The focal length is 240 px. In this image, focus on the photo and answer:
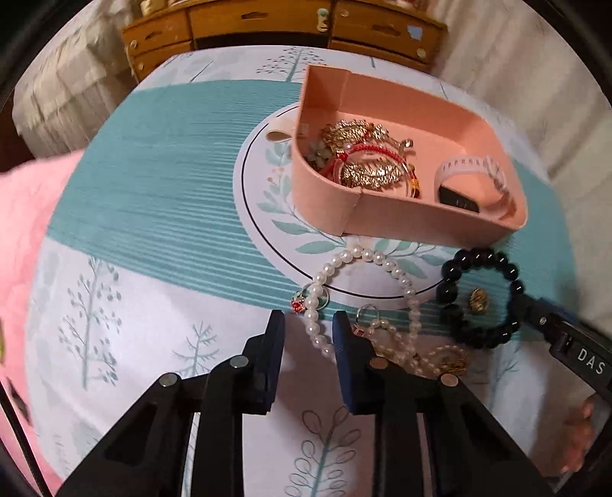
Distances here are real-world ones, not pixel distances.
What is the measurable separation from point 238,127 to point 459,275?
0.679ft

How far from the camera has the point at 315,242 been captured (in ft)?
0.476

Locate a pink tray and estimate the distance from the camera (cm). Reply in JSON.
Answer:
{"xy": [402, 218], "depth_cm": 12.0}

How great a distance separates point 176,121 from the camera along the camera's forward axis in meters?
0.180

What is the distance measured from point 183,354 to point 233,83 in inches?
10.58

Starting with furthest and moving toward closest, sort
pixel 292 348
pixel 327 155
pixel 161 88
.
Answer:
pixel 161 88 > pixel 327 155 > pixel 292 348

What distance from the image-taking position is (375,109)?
0.576 ft

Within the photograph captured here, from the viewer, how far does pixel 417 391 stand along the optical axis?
0.064m

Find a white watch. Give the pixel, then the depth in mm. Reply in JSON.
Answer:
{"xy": [474, 179], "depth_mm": 172}

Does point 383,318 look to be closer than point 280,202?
Yes

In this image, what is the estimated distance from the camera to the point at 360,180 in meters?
0.154

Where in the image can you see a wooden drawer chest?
(267, 27)

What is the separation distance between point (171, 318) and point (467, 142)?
11.66 inches

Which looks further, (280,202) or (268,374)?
(280,202)

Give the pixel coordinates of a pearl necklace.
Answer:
(355, 260)

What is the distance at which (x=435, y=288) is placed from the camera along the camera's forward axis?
13.9 centimetres

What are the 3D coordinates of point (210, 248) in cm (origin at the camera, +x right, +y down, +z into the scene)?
(-6.0, -0.7, 14.1)

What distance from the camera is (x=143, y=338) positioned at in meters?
0.119

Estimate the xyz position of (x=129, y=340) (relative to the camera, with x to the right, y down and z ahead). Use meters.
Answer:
(-0.116, 0.054, 0.118)

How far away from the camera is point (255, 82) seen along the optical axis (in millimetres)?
203

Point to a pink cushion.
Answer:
[23,237]

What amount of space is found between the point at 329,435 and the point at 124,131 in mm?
337
